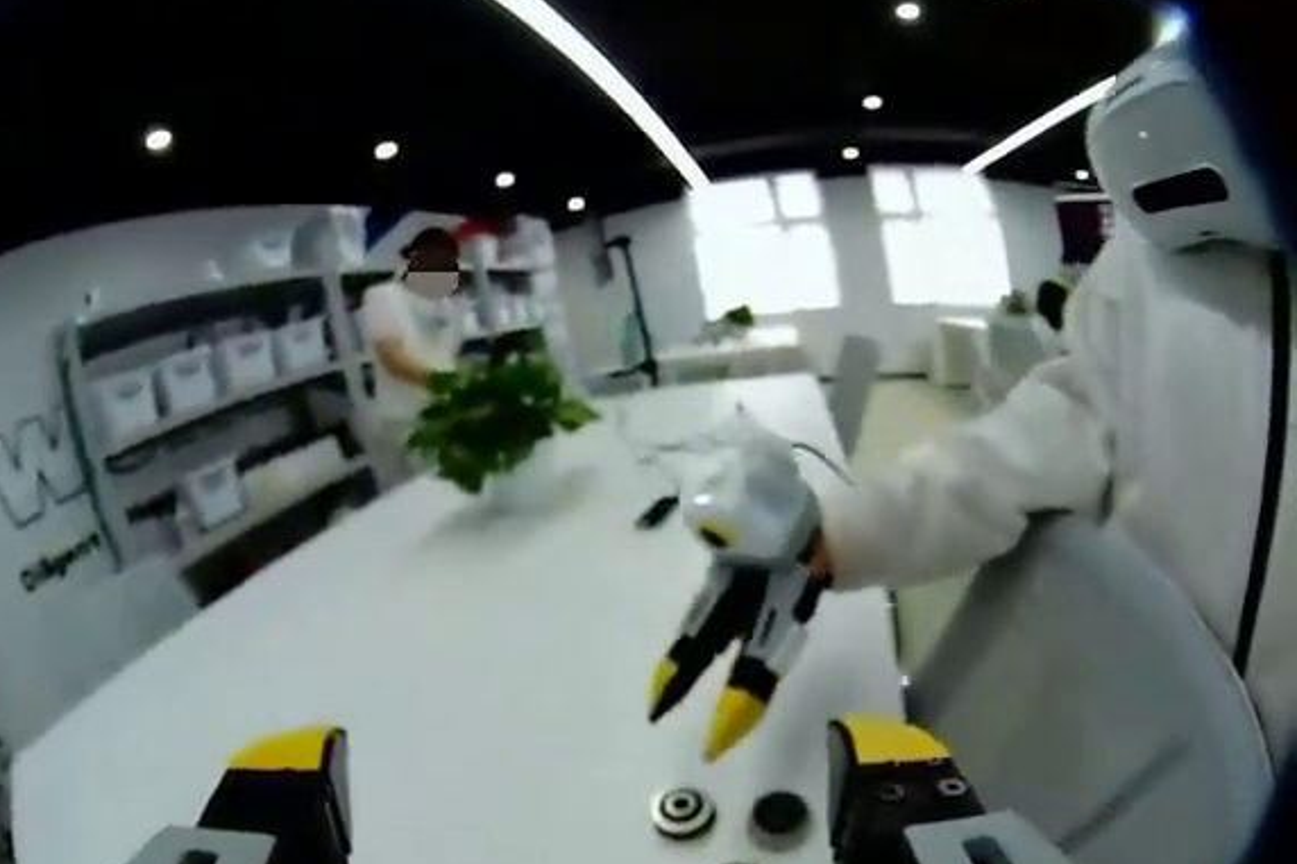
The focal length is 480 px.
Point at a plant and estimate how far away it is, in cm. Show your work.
Pixel: (484, 420)
Edges: (422, 453), (557, 370)
Span in the image = √((557 − 422)² + (453 − 370)²) = 158 px
Real span ≈ 29.1 cm
Distance = focal length × real span / span in the image = 480 × 29.1 / 158 = 88.4 cm
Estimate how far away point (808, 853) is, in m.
0.22
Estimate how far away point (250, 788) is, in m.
0.07
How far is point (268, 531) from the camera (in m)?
2.34
